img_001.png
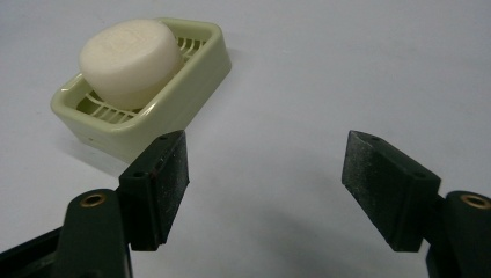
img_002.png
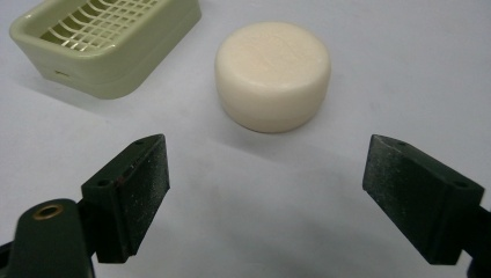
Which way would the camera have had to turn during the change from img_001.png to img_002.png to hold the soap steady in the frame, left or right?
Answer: right
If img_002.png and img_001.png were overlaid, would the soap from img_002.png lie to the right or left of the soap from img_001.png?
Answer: right
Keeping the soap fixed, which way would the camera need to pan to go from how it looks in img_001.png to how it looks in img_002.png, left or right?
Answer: left
